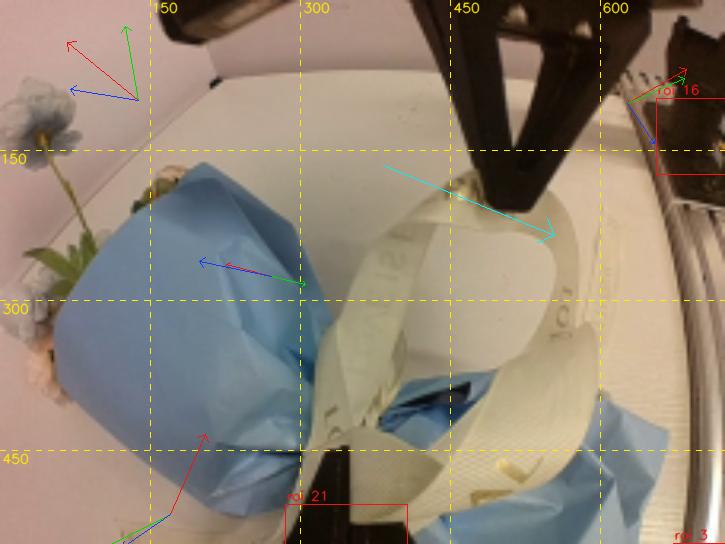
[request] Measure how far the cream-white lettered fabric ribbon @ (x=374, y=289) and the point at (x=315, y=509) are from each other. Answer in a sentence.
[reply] The real-world distance between the cream-white lettered fabric ribbon @ (x=374, y=289) and the point at (x=315, y=509) is approximately 8.8 cm.
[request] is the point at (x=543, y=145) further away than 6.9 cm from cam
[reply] Yes
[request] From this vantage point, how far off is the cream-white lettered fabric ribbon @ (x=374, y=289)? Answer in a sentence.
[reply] The z-distance from the camera to the cream-white lettered fabric ribbon @ (x=374, y=289) is 14.2 cm.
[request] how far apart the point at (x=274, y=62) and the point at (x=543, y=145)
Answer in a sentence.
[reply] The segment joining the point at (x=274, y=62) and the point at (x=543, y=145) has a length of 67.7 cm.
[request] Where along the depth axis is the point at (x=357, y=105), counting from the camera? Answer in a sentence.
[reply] The camera is separated from the point at (x=357, y=105) by 48.8 cm.
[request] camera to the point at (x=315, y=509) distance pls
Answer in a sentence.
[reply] The depth of the point at (x=315, y=509) is 6.4 cm.
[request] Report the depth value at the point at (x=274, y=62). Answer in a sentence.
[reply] From the viewpoint of this photo, the point at (x=274, y=62) is 65.3 cm away.
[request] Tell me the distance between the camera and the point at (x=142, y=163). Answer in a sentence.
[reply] The z-distance from the camera to the point at (x=142, y=163) is 50.9 cm.
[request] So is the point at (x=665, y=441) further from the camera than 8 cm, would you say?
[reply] Yes
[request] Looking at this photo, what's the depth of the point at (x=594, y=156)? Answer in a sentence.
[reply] From where the picture was taken, the point at (x=594, y=156) is about 34.8 cm away.
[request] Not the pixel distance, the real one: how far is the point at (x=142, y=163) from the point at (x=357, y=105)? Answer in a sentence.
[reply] The 3D distance between the point at (x=142, y=163) and the point at (x=357, y=105) comes to 33.0 cm.
